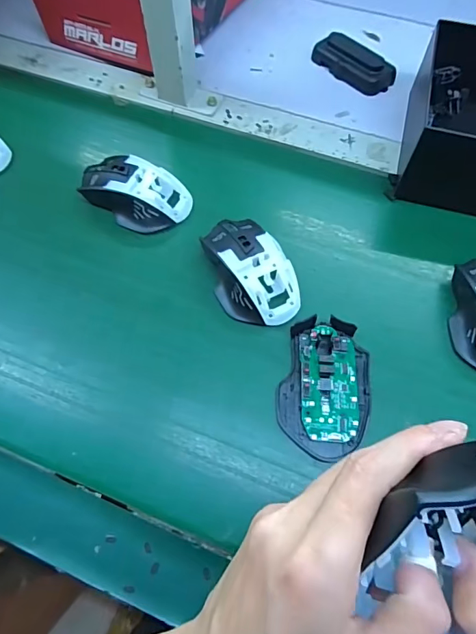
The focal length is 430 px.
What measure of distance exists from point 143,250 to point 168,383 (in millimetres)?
139

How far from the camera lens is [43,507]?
32.5 cm

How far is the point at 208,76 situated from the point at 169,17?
0.385 ft

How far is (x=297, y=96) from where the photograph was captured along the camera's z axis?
1.739ft

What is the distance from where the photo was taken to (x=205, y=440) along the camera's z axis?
344 mm

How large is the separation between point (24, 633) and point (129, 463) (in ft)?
1.546

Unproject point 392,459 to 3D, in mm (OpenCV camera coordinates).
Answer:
(55, 51, 155)

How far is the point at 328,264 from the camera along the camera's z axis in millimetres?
412

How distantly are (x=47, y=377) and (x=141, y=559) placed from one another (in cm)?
16.3

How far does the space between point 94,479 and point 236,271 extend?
20.3 centimetres

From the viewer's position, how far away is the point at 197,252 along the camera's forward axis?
1.366 ft

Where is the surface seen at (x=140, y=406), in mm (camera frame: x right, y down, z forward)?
(-81, 74, 359)

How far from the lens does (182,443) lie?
34.4 centimetres

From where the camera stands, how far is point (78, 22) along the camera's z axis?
523 millimetres

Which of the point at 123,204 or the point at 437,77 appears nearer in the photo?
the point at 123,204

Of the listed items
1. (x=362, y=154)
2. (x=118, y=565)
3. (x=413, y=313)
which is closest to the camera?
(x=118, y=565)

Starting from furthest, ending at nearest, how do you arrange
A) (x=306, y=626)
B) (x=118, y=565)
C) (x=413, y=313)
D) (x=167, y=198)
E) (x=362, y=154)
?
(x=362, y=154) > (x=167, y=198) > (x=413, y=313) > (x=118, y=565) > (x=306, y=626)

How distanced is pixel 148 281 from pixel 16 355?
0.131 metres

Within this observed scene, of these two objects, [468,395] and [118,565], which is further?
[468,395]

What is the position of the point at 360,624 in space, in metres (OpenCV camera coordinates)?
(0.045, 0.112, 0.159)

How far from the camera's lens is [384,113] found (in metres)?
0.519

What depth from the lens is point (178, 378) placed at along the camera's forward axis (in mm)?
369

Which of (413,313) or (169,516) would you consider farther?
(413,313)
